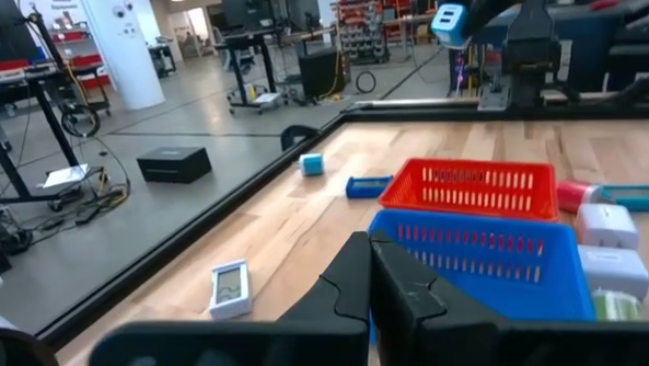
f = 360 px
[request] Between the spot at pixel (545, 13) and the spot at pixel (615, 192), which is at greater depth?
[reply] the spot at pixel (545, 13)
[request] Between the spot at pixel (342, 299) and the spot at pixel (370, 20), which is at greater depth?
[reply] the spot at pixel (370, 20)
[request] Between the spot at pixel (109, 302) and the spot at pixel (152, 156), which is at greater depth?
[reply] the spot at pixel (152, 156)
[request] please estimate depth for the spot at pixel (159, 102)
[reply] 591.2cm
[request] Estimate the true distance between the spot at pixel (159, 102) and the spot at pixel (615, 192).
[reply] 646.2cm
